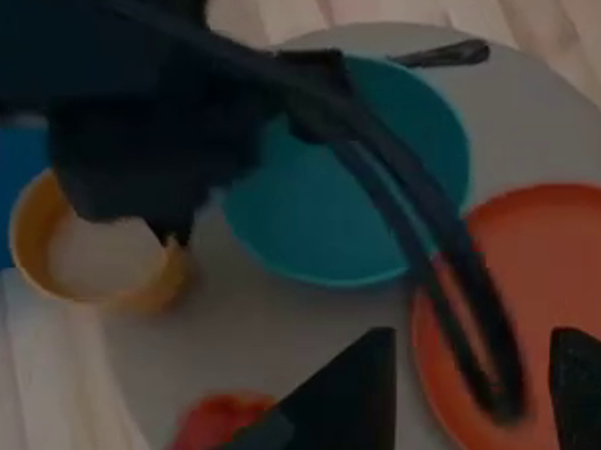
> Compute the depth of the spot at (443, 417) in camera coordinates.
~14.5 inches
> Give a pixel on the yellow cup, and its distance along the optical axis in inches. Don't guess: give 'absent' if it isn't shown.
(88, 264), 15.4 inches
> Give a pixel on the mat, and its distance along the optical axis in inches. Don't guess: give 'absent' if it isn't shown.
(582, 133), 17.4 inches
> Camera-to-spot at (322, 217) range?
~16.7 inches
